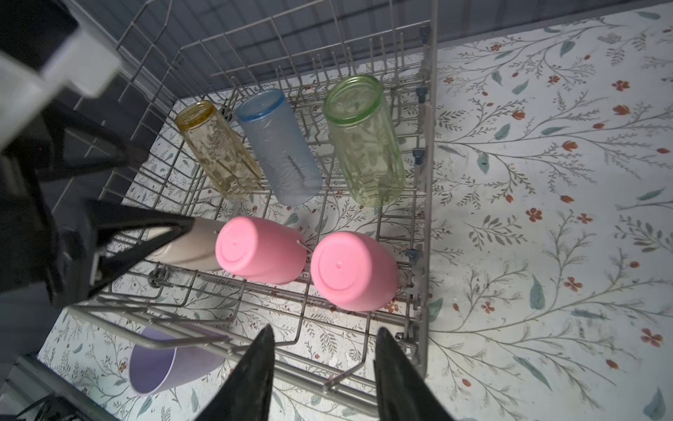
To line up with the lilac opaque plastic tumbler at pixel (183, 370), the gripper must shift left.
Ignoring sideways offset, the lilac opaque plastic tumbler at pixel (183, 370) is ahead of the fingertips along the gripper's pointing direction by 11.0 cm.
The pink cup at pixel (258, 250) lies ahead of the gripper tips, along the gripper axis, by 14.0 cm.
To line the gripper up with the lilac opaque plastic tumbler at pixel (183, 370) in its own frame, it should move 17.6 cm left and 20.8 cm down.
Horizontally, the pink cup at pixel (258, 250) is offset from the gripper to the left.
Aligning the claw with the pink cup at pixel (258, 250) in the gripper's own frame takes 7.4 cm left and 6.2 cm down.
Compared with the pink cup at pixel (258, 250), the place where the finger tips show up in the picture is lower.
